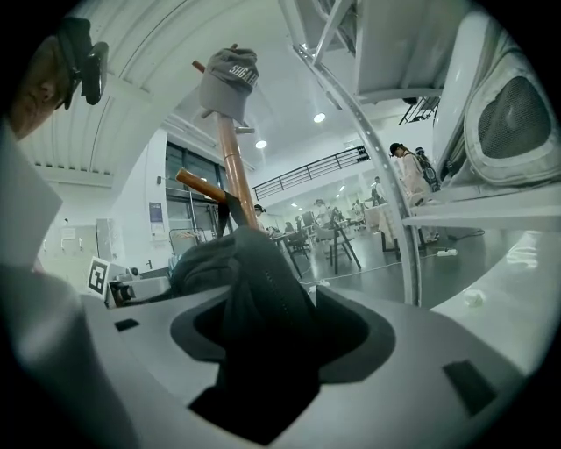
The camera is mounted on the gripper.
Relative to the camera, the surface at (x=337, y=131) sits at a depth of 484.4 centimetres.
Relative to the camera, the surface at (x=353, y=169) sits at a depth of 473.1 centimetres.
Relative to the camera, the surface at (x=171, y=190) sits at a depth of 288.5 centimetres.
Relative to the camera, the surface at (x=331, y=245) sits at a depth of 177.6 centimetres.
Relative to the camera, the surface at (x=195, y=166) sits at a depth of 392.9 centimetres.
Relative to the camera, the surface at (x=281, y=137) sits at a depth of 480.1 centimetres.
